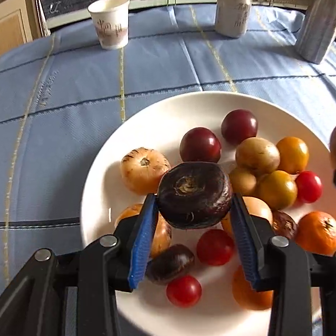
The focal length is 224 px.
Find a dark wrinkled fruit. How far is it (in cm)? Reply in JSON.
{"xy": [194, 195], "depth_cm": 10.7}
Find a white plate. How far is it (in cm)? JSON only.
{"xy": [109, 159], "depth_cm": 19.5}
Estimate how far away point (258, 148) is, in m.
0.193
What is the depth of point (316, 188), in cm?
19.2
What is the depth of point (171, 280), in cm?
13.8
